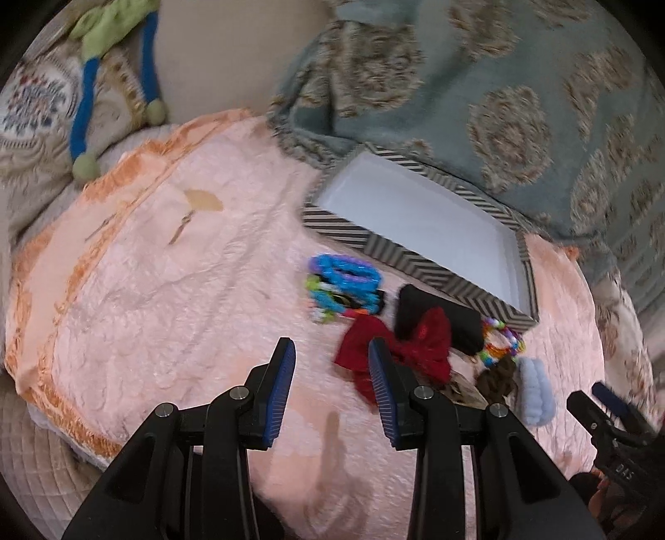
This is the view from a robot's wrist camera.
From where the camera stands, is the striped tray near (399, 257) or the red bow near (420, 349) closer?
the red bow

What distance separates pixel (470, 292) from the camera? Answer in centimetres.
~25.7 cm

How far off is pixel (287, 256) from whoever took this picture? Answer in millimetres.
~253 mm

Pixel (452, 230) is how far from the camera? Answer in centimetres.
~35.7 cm

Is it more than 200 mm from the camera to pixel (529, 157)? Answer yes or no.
yes

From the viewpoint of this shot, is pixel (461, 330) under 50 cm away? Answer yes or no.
yes

